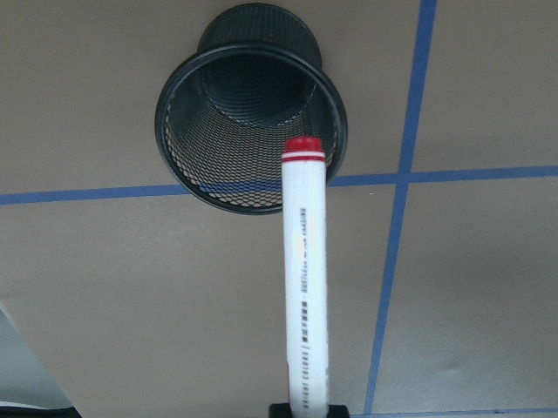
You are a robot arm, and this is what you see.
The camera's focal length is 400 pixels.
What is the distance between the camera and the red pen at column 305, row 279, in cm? The depth is 12.6 cm.
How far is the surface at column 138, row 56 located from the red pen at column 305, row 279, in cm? My estimate is 21.4 cm.
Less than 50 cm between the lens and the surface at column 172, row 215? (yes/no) yes
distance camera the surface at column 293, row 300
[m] It's about 0.129 m away.
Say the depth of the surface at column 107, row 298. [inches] I'd estimate 16.3 in.
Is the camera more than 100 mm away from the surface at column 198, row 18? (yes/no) yes
